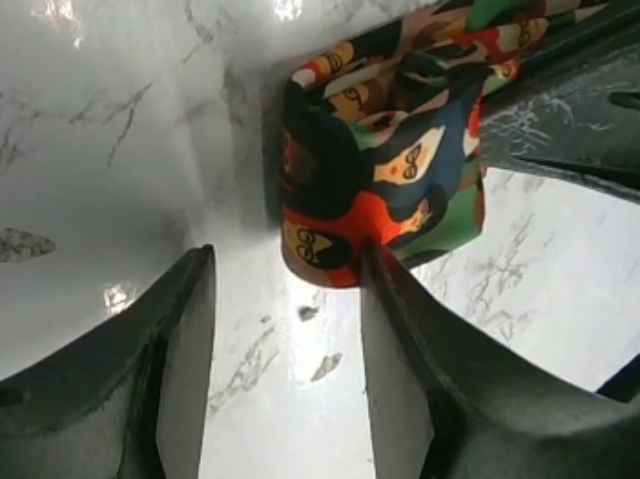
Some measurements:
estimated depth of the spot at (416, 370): 3 in.
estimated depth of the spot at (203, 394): 5 in.
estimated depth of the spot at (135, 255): 6 in.
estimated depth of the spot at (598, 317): 13 in.
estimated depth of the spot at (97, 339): 4 in.
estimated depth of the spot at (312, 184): 6 in.
